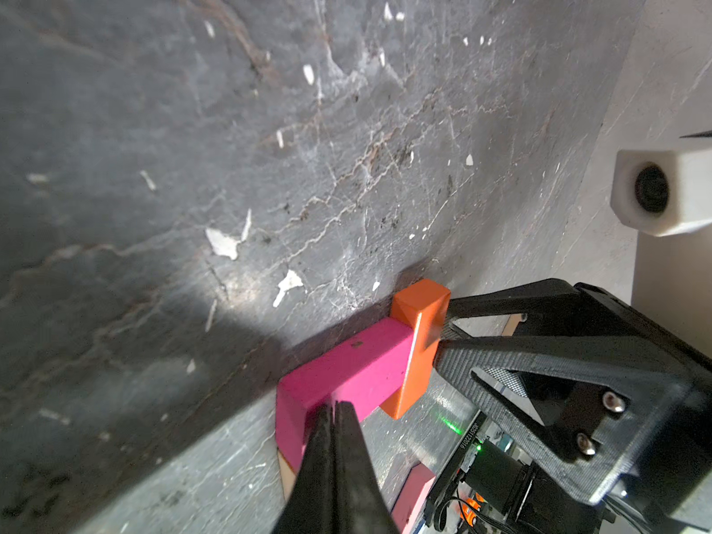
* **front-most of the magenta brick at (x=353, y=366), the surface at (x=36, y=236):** the surface at (x=36, y=236)
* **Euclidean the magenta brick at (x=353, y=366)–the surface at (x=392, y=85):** 8.4 centimetres
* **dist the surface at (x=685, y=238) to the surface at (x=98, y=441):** 20.3 centimetres
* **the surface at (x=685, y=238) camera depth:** 13.1 centimetres
